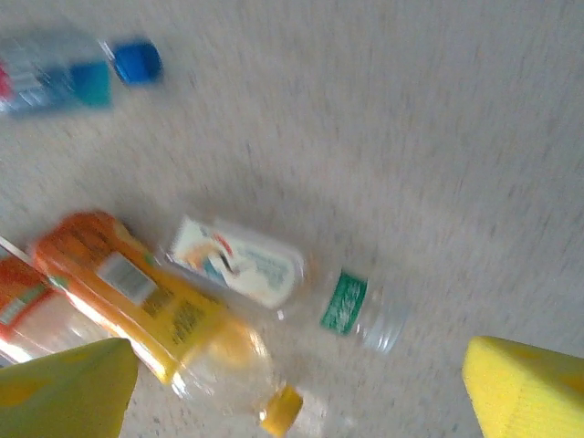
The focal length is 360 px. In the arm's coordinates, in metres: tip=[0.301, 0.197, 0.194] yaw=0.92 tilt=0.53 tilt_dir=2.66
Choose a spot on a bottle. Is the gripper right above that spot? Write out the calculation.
Bottle: pixel (53, 68)
Going straight down, the gripper lands at: (320, 284)
Gap right in the image: about -0.180 m
Gap up in the image: about 0.152 m
Image right, in the arm's axes = (cos(yaw), sin(yaw)) = (cos(0.92), sin(0.92)) = (0.606, 0.796)
Image up, in the arm's axes = (-sin(yaw), cos(yaw)) = (-0.796, 0.606)
Move = gap right * image right + gap up * image up = -0.180 * (0.606, 0.796) + 0.152 * (-0.796, 0.606) = (-0.230, -0.051) m
Goal = tip + move = (0.301, 0.197) + (-0.230, -0.051) = (0.071, 0.146) m
Distance to move = sqrt((-0.230)^2 + (-0.051)^2) = 0.236 m
Lined up (within 0.02 m)? 0.236 >= 0.02, so no
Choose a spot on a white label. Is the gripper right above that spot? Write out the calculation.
White label: pixel (246, 266)
Going straight down, the gripper lands at: (320, 284)
Gap right in the image: about -0.043 m
Gap up in the image: about 0.016 m
Image right, in the arm's axes = (cos(yaw), sin(yaw)) = (cos(0.92), sin(0.92)) = (0.606, 0.796)
Image up, in the arm's axes = (-sin(yaw), cos(yaw)) = (-0.796, 0.606)
Move = gap right * image right + gap up * image up = -0.043 * (0.606, 0.796) + 0.016 * (-0.796, 0.606) = (-0.039, -0.025) m
Goal = tip + move = (0.301, 0.197) + (-0.039, -0.025) = (0.262, 0.172) m
Distance to move = sqrt((-0.039)^2 + (-0.025)^2) = 0.046 m
Lined up (within 0.02 m)? 0.046 >= 0.02, so no
